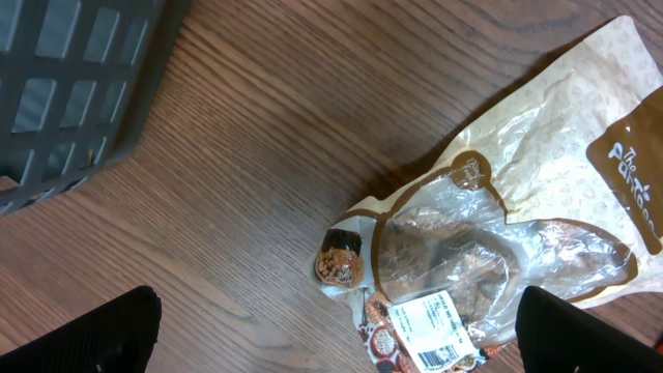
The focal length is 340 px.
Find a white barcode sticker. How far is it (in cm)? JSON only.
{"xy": [429, 327], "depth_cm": 20.9}
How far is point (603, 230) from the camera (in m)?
0.176
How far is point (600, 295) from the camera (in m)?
0.196
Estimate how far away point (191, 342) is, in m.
0.286
